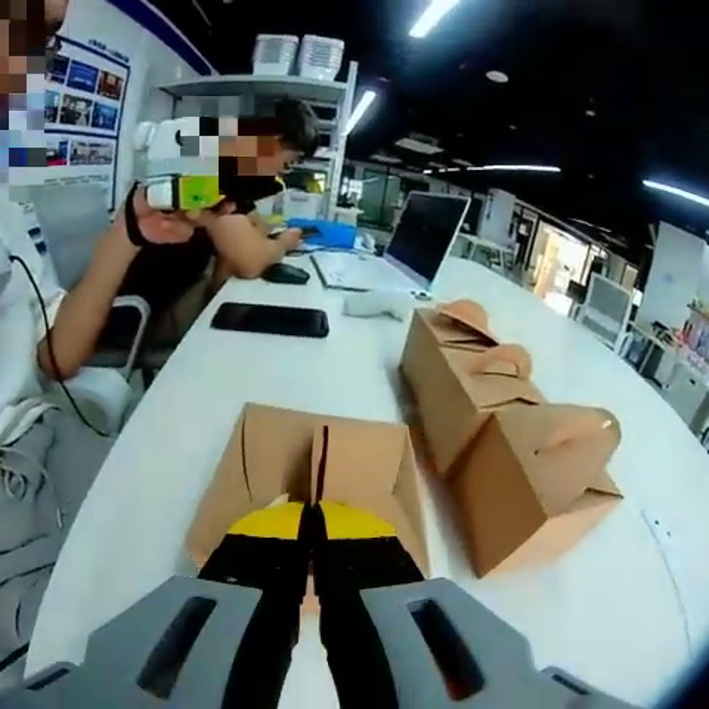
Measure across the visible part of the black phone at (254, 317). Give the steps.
Physical size ~ 17.4 cm
Edge pixels: (214, 314), (328, 325)
Size in the image = sqrt((328 - 214)**2 + (325 - 314)**2) = 115 px
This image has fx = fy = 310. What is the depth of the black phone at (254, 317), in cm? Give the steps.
Depth = focal length * physical size / size in the image = 310 * 17.4 / 115 = 46.9 cm
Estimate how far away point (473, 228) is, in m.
4.80
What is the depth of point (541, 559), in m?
0.14
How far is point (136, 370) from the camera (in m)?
0.83
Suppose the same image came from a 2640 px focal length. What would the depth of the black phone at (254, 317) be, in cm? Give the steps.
Depth = focal length * physical size / size in the image = 2640 * 17.4 / 115 = 399.4 cm
